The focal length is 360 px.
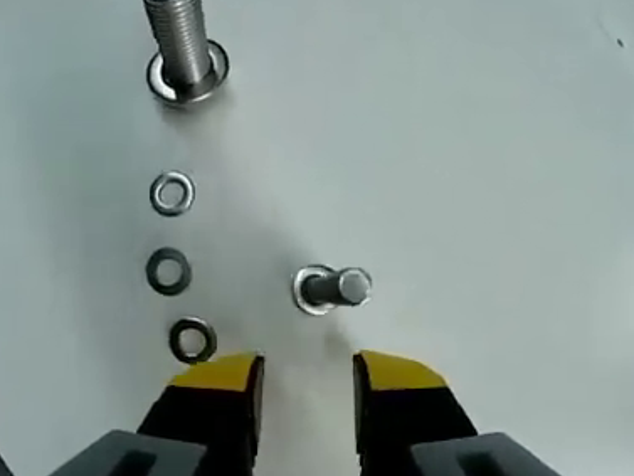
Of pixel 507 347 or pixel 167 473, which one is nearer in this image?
pixel 167 473

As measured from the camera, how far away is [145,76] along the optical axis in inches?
5.69

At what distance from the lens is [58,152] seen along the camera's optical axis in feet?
0.432

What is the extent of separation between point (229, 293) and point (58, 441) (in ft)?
0.374

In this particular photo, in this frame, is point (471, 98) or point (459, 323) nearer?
point (459, 323)

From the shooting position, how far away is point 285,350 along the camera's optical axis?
136 millimetres

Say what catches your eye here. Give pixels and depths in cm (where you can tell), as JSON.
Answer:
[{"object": "round-ended table", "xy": [490, 49], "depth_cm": 18.3}, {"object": "large threaded stud", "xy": [182, 32], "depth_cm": 10.0}, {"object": "smaller stud", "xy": [330, 288]}]

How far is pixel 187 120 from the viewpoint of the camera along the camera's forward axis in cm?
14.4

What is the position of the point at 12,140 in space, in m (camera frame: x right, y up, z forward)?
(-0.156, 0.046, 0.128)

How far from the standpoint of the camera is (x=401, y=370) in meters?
0.099

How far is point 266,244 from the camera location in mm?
141

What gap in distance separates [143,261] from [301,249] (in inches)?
2.56

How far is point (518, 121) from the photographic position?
0.176 m

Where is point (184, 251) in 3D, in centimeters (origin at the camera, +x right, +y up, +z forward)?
(-5.3, -0.6, 13.5)

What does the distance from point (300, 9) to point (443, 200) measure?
0.127 metres

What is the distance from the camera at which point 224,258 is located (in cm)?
13.8

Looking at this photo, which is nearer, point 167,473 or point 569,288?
point 167,473

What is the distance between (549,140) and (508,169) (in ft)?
0.154
